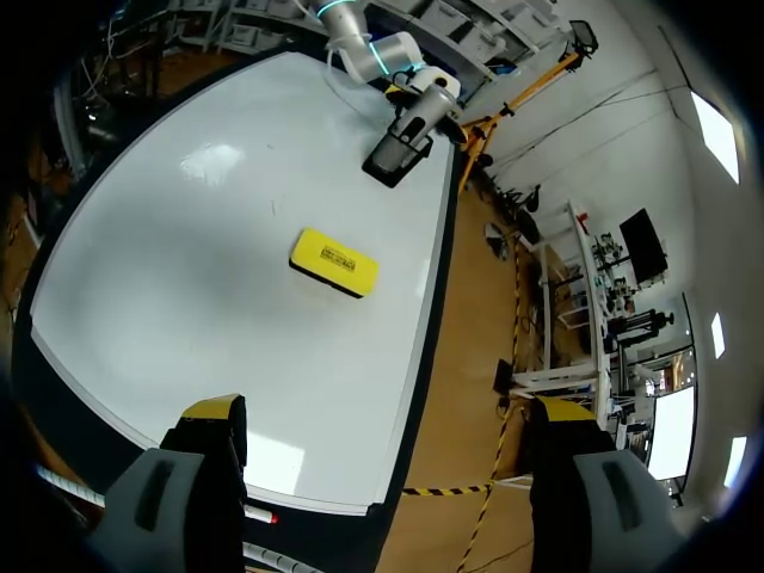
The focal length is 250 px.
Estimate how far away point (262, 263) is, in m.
0.28
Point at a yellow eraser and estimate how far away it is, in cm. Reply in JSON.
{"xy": [319, 257], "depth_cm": 29.3}
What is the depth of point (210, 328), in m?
0.22
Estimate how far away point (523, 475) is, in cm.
142.7
